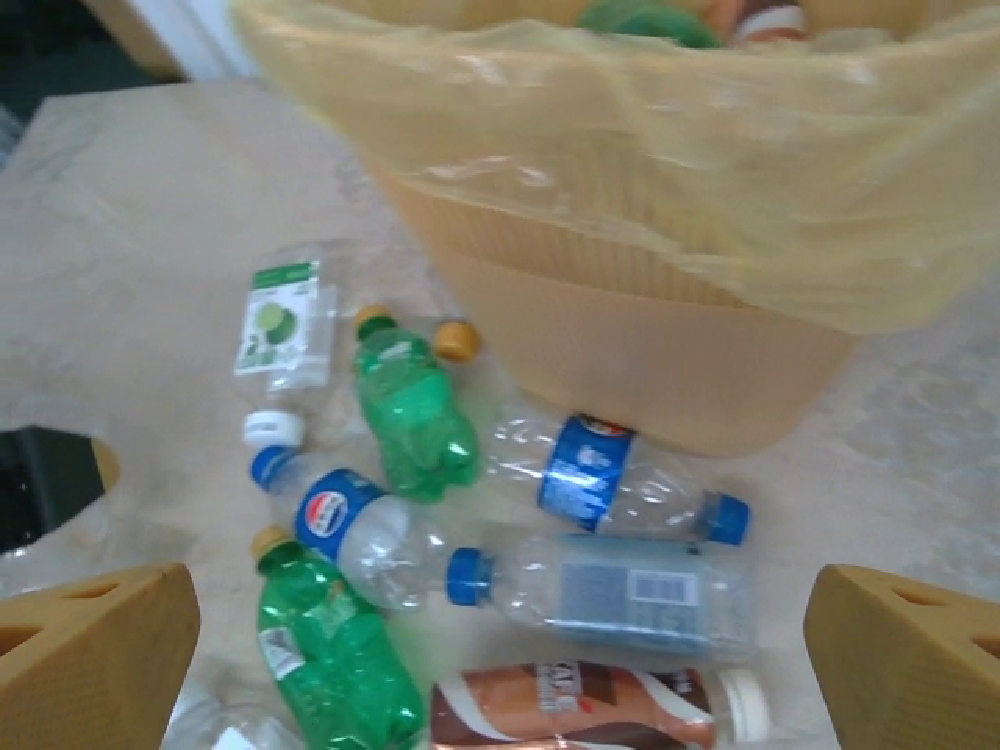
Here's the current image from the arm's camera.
To aim at the brown-labelled bottle at column 578, row 711, where should the TCP go, across and up or down, in cm?
3.7 right, then 20.2 down

Determine the displacement, expressed in the gripper frame, that brings the fingertips to the translucent orange-yellow bag liner at column 657, row 157. Answer in cm.
3.1 right, then 5.5 up, then 6.2 forward

Say the depth of the blue-labelled bottle at column 352, row 533. Answer in cm. Just the number.
35.1

How far must the fingertips go to be at the white-and-green-labelled bottle at column 283, row 321, in cm? Just the number.
40.4

distance left right from fingers to the blue-labelled bottle at column 352, row 533, in cm?
8.5 left

